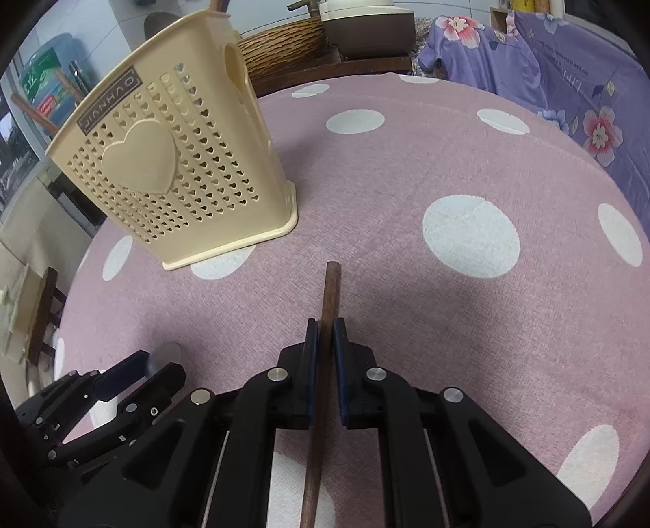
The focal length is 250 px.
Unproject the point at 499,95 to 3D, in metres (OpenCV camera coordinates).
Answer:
(0.421, -0.401, 0.385)

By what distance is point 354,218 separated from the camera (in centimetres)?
16.9

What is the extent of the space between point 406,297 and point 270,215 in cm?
10.1

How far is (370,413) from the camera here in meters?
0.06

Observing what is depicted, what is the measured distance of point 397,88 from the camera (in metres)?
0.30

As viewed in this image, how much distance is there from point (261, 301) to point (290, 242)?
4.6cm

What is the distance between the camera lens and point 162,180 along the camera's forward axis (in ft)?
0.39

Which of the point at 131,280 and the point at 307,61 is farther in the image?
the point at 307,61

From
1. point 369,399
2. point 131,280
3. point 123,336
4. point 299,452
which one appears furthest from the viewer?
point 131,280

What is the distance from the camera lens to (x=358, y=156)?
0.21 m

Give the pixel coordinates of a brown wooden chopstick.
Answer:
[331,284]

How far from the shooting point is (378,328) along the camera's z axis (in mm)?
124

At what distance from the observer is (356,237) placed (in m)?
0.16

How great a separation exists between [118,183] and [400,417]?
18.5cm

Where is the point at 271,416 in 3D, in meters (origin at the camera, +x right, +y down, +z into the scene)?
(-0.015, 0.045, 0.062)

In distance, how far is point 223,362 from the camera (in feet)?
0.44

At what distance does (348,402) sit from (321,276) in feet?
0.29

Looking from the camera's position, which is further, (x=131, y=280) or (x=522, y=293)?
(x=131, y=280)

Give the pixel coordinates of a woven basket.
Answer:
[284, 45]

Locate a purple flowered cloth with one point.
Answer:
[569,81]
